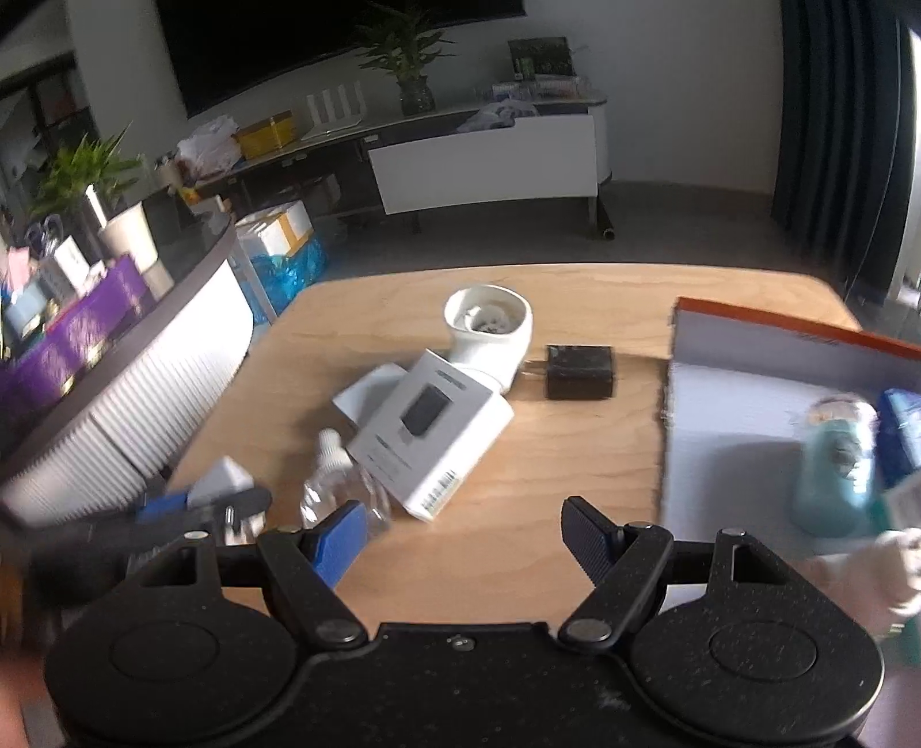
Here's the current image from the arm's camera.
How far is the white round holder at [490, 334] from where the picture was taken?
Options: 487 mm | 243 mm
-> 243 mm
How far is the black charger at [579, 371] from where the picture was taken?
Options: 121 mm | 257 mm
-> 257 mm
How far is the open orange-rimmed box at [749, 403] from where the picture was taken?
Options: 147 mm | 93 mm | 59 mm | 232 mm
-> 232 mm
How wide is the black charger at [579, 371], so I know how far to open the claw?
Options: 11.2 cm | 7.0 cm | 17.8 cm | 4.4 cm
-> 4.4 cm
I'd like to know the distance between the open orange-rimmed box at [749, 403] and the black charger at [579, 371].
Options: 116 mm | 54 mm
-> 116 mm
